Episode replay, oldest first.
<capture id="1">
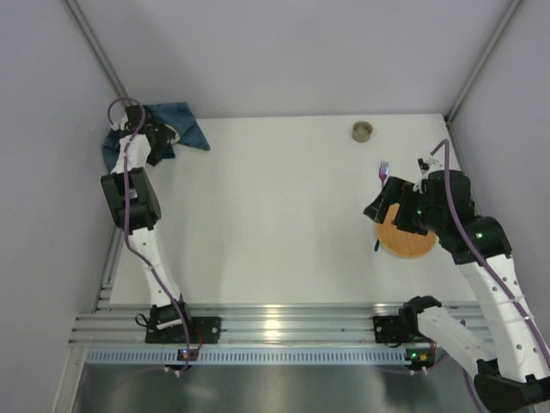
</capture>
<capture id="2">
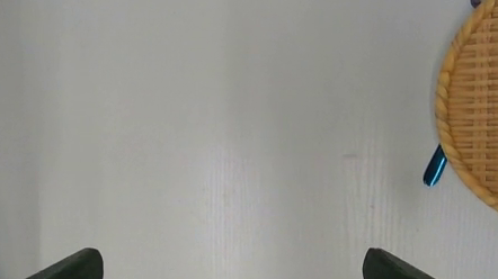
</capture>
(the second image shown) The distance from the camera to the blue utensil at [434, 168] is thirty-three centimetres.
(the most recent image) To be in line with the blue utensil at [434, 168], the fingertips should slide fifteen centimetres to the right.
